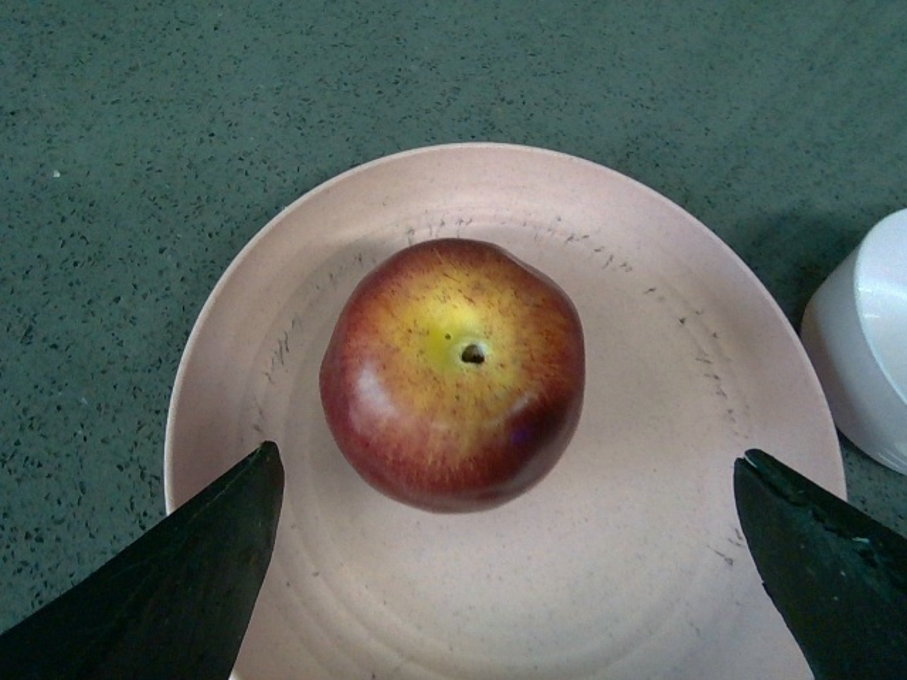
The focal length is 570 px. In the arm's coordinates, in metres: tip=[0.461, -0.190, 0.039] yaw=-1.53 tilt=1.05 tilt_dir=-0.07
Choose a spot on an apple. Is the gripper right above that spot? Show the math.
Apple: at (455, 371)
Going straight down, the gripper lands at: (418, 555)
Offset right in the image ≈ -0.004 m
Offset up in the image ≈ 0.029 m
Image right, in the arm's axes = (cos(yaw), sin(yaw)) = (cos(-1.53), sin(-1.53)) = (0.041, -0.999)
Image up, in the arm's axes = (-sin(yaw), cos(yaw)) = (0.999, 0.041)
Move = offset right * image right + offset up * image up = -0.004 * (0.041, -0.999) + 0.029 * (0.999, 0.041) = (0.029, 0.005) m
Target = tip + move = (0.461, -0.190) + (0.029, 0.005) = (0.490, -0.185) m
Length of the move = sqrt(0.029^2 + 0.005^2) = 0.029 m
Lined up (within 0.02 m)? 0.029 >= 0.02, so no
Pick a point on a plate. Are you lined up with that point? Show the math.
Plate: at (668, 427)
Going straight down, the gripper lands at: (418, 555)
Offset right in the image ≈ 0.092 m
Offset up in the image ≈ 0.048 m
Image right, in the arm's axes = (cos(yaw), sin(yaw)) = (cos(-1.53), sin(-1.53)) = (0.041, -0.999)
Image up, in the arm's axes = (-sin(yaw), cos(yaw)) = (0.999, 0.041)
Move = offset right * image right + offset up * image up = 0.092 * (0.041, -0.999) + 0.048 * (0.999, 0.041) = (0.052, -0.090) m
Target = tip + move = (0.461, -0.190) + (0.052, -0.090) = (0.513, -0.280) m
Length of the move = sqrt(0.052^2 + (-0.090)^2) = 0.104 m
Lined up (within 0.02 m)? 0.104 >= 0.02, so no
